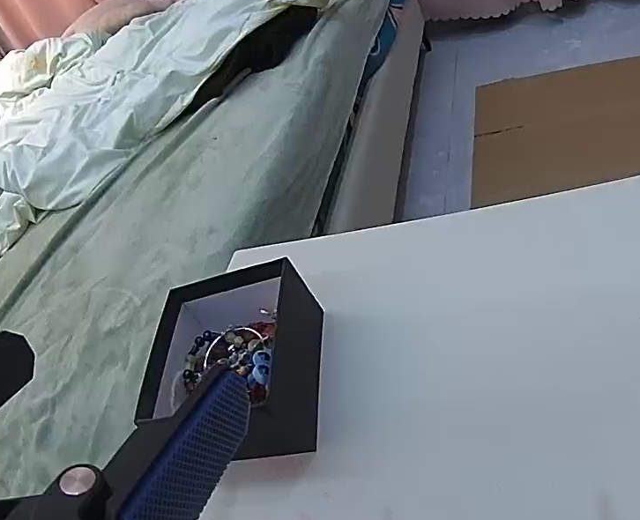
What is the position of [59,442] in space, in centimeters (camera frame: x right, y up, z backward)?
(-25.1, -16.7, -44.4)

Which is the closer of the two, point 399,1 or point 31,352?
point 31,352

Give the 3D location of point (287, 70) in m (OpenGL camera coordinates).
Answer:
(-0.060, 0.292, -0.818)

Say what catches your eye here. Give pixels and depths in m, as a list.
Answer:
- box (286, 373): 0.325 m

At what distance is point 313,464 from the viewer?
318 millimetres

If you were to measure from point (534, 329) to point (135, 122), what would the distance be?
2.388 feet

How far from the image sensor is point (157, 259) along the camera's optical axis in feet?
1.88

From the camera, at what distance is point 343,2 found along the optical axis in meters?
0.99

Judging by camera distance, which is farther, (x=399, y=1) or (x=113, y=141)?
(x=399, y=1)

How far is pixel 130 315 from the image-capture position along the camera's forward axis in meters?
0.52

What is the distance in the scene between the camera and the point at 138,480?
0.262 ft

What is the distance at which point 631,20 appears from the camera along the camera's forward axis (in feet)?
4.26

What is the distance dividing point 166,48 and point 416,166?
25.65 inches

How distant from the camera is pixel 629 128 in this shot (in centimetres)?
100.7

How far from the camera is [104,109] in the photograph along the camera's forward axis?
930 mm

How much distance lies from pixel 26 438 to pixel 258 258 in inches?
12.04

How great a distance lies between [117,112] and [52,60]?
0.77m

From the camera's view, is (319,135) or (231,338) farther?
(319,135)
